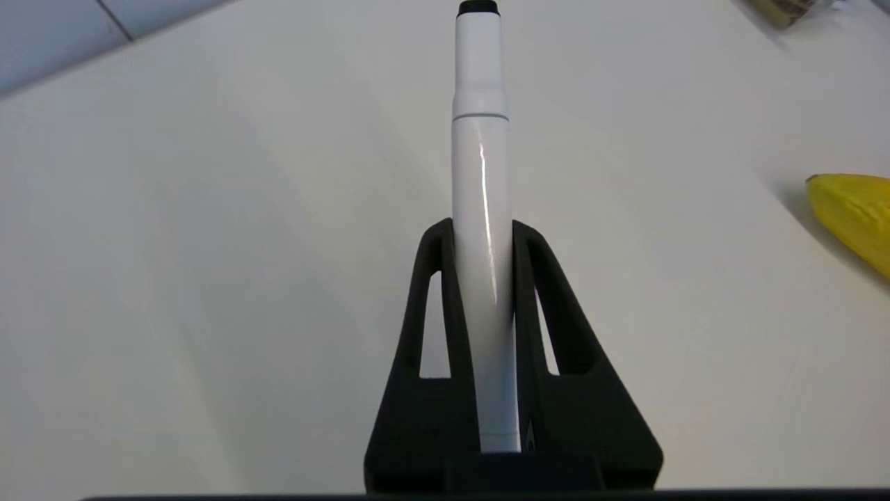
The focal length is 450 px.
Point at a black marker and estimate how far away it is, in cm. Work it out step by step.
Location: (482, 209)
Endpoints: (453, 227), (512, 225)
Span in the image = √((512 - 453)² + (227 - 225)²) = 59 px
Actual span ≈ 1.5 cm
Depth = focal length · actual span / span in the image = 450 · 1.5 / 59 = 11.4 cm
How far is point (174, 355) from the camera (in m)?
0.20
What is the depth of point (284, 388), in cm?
19.7
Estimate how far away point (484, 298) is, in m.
0.11
